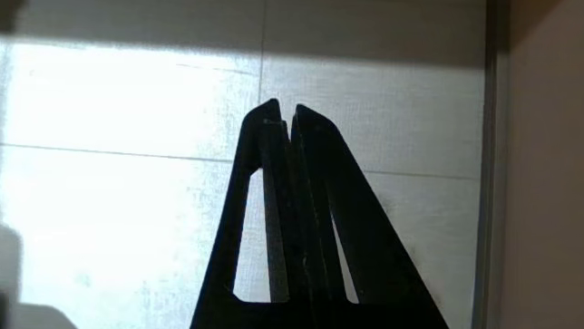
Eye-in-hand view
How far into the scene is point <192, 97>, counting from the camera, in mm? About 639 millimetres from the camera.
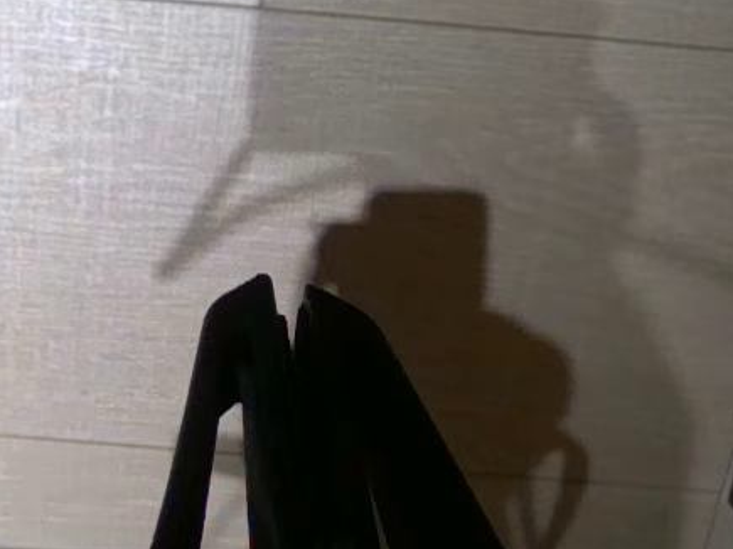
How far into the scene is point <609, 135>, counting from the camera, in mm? About 470 millimetres from the camera.
